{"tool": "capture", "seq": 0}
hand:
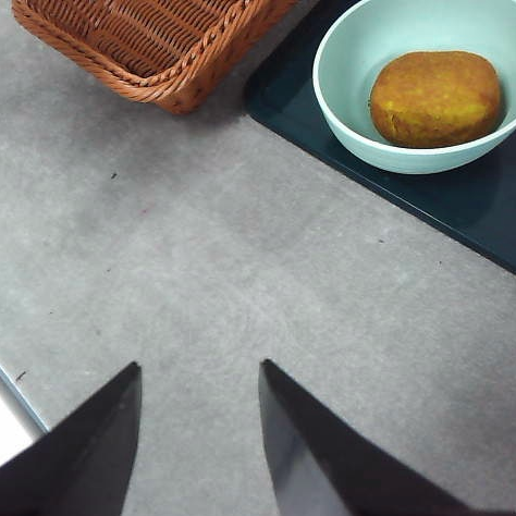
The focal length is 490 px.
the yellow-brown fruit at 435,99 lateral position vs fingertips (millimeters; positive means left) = -128
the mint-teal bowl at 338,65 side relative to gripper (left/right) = right
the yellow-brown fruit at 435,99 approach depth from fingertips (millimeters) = 176
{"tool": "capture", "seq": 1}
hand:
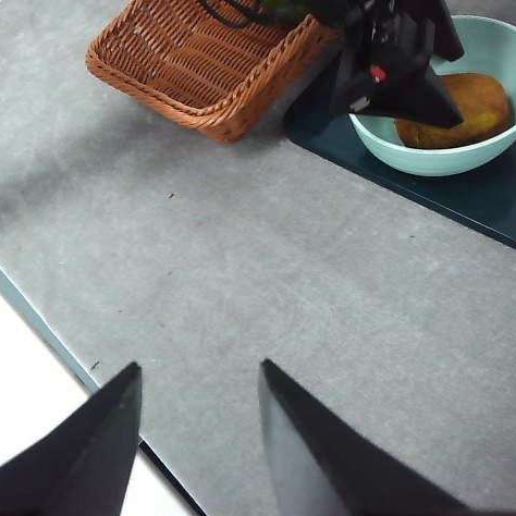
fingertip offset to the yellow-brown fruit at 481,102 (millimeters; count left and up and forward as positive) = (-178, 52, 221)
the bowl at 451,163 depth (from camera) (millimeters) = 302
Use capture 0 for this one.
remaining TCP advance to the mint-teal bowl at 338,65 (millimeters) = 217
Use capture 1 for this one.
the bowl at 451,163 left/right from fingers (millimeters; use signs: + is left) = -154
